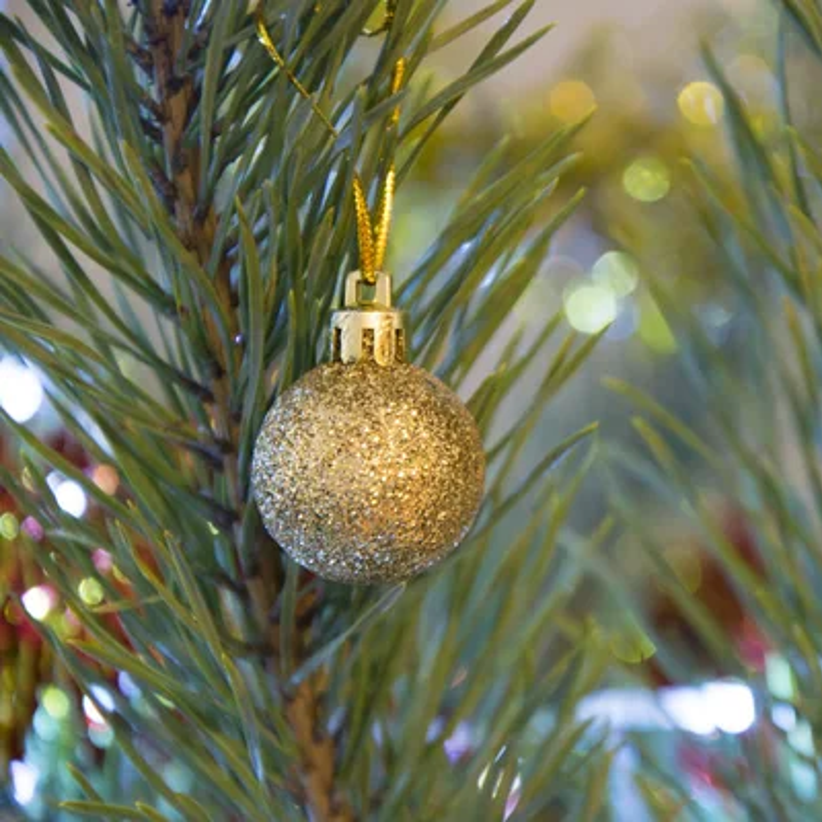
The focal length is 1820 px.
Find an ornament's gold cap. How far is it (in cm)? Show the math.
Pixel: (368, 325)
Edges: (360, 272), (370, 360)
Span in pixels = sqrt((370 - 360)**2 + (360 - 272)**2) = 89 px
Physical span ~ 1.2 cm
Distance from the camera = focal length * physical span / span in pixels = 1820 * 1.2 / 89 = 24.5 cm
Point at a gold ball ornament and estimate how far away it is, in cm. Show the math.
Pixel: (368, 455)
Edges: (356, 274), (368, 582)
Span in pixels = sqrt((368 - 356)**2 + (582 - 274)**2) = 308 px
Physical span ~ 4.1 cm
Distance from the camera = focal length * physical span / span in pixels = 1820 * 4.1 / 308 = 24.2 cm
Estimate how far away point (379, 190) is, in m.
0.24
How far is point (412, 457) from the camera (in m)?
0.25
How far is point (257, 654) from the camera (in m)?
0.25
